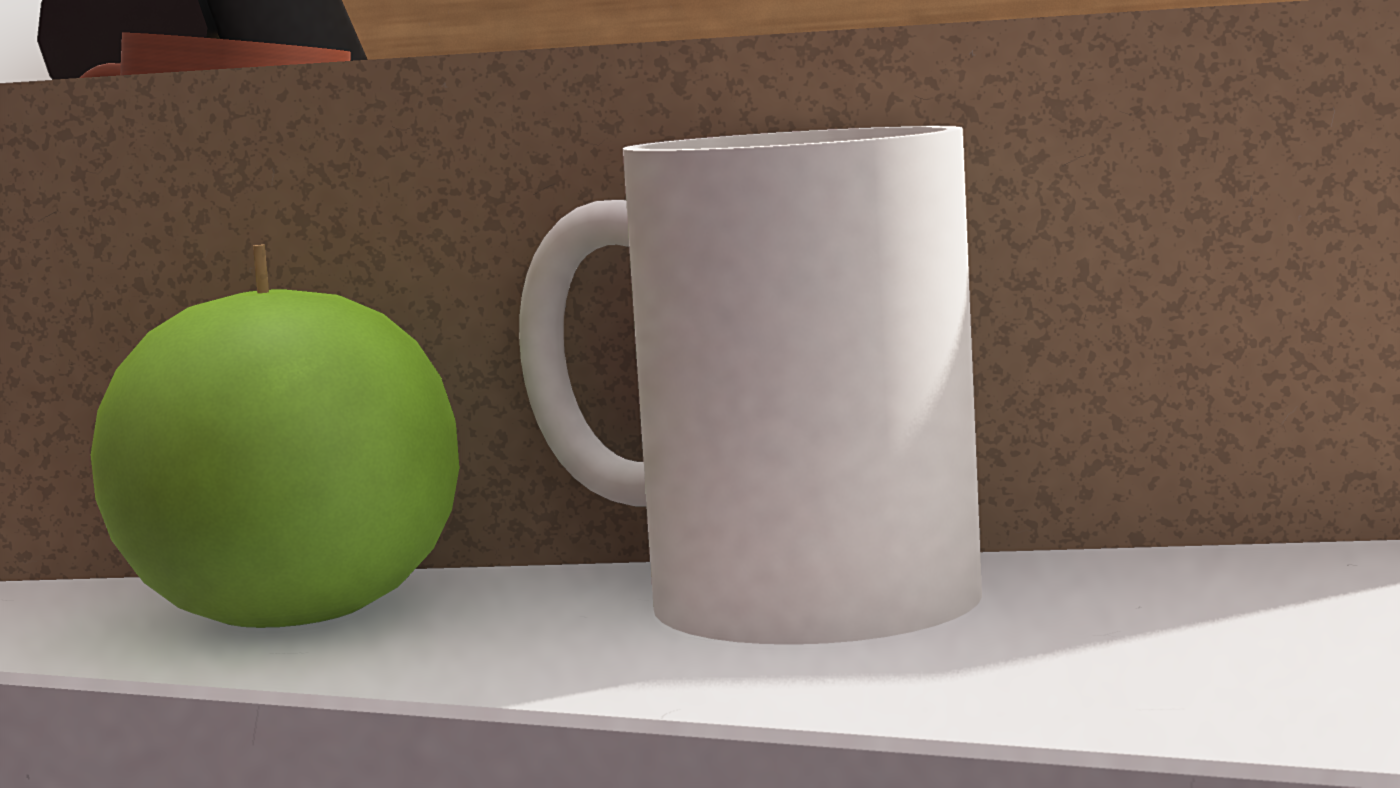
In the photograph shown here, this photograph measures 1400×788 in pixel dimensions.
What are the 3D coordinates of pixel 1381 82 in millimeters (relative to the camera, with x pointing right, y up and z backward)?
(147, 67, -464)

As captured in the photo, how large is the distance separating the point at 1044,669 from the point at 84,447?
0.246 metres

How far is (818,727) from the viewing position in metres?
0.372

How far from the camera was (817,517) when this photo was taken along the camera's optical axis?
1.380 ft

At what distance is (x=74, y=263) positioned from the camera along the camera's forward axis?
50.9 cm

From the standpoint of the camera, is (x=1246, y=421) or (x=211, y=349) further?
(x=1246, y=421)

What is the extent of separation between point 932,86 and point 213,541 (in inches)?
7.26

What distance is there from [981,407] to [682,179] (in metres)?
0.106

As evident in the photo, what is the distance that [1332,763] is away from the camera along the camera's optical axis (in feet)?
1.110

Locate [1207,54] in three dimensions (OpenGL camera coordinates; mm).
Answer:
(111, 74, -468)

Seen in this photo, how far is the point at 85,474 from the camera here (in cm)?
51.7

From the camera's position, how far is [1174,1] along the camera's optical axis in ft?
3.482

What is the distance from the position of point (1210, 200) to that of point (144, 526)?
239 millimetres

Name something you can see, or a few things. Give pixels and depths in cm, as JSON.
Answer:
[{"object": "mug", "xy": [785, 379], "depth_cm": 41.7}]

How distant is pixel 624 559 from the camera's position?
0.504 metres

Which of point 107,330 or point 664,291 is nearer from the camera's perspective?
point 664,291

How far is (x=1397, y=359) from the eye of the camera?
473mm

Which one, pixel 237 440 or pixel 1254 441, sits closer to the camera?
pixel 237 440
